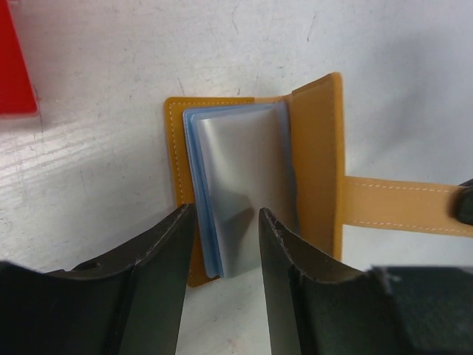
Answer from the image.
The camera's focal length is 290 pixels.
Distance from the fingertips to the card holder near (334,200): five centimetres.
